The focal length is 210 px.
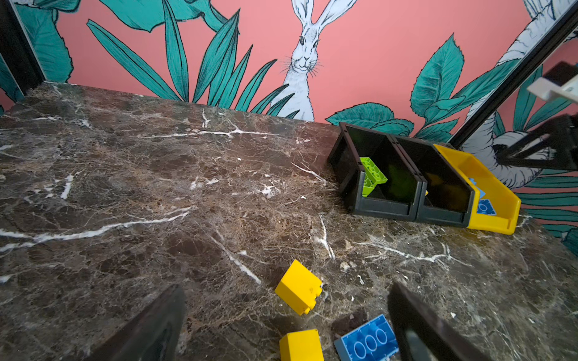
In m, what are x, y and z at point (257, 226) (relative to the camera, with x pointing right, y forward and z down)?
(-0.047, 0.303, 0.062)

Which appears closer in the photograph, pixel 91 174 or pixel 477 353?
pixel 477 353

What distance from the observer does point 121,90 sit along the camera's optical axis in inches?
17.55

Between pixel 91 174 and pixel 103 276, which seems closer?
pixel 103 276

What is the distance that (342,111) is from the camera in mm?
621

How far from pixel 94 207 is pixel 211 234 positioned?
0.14 meters

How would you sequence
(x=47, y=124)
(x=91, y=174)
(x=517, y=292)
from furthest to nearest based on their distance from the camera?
(x=517, y=292)
(x=47, y=124)
(x=91, y=174)

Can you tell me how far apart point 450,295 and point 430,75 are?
557 millimetres

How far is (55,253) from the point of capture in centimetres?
21.2

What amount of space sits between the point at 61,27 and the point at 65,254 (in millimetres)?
403

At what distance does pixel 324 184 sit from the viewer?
16.15 inches

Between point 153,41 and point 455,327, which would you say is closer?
point 455,327

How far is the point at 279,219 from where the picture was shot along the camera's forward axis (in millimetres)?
324

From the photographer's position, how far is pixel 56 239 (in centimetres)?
22.0

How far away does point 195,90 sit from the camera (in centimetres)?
48.3

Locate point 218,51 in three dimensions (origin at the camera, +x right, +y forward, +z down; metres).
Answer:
(-0.154, 0.442, -0.263)

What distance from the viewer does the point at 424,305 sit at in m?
0.08

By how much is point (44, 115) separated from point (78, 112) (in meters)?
0.04

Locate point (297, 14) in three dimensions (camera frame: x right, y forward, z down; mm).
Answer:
(17, 434, -328)

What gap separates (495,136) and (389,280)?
0.73 metres

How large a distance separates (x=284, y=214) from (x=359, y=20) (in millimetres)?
446

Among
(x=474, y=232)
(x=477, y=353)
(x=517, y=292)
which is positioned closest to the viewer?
(x=477, y=353)

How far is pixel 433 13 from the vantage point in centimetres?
49.7
